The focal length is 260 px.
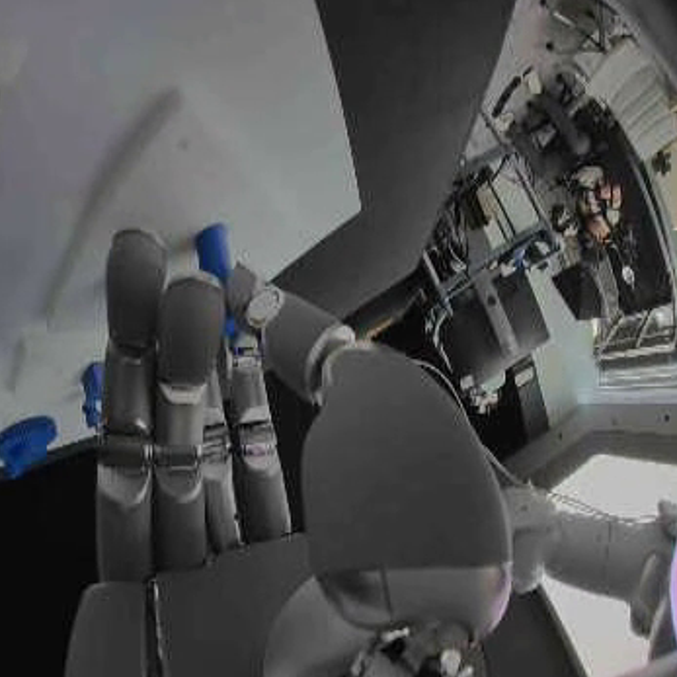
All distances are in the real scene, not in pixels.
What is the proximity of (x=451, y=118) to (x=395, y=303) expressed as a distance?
49.38 inches

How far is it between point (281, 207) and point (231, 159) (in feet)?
0.17

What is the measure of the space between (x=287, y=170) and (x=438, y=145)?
0.14 metres

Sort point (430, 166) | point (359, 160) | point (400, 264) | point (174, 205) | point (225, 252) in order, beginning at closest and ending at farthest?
1. point (174, 205)
2. point (225, 252)
3. point (359, 160)
4. point (430, 166)
5. point (400, 264)

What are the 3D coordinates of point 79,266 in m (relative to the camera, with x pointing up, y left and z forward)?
(0.029, 0.104, 0.073)

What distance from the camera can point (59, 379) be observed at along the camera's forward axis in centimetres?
11.1

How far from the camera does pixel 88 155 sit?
0.168ft

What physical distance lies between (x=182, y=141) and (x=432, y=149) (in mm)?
186

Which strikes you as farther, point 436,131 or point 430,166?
point 430,166

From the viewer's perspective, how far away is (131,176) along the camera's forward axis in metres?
0.07

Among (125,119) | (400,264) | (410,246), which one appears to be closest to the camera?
(125,119)

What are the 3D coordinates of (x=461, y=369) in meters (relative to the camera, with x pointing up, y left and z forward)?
(-0.106, -0.604, 1.230)

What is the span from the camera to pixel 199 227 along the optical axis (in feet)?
0.37

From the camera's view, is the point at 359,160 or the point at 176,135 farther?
the point at 359,160

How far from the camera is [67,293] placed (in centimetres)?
7.6

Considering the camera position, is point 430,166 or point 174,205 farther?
point 430,166

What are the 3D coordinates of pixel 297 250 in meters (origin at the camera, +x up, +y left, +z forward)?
(0.058, 0.032, 0.211)

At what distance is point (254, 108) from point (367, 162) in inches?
3.93

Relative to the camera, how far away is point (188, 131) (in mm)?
73

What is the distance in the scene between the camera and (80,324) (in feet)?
0.31

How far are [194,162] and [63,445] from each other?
13.01 inches

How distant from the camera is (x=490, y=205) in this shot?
1.18m

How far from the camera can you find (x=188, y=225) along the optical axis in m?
0.11
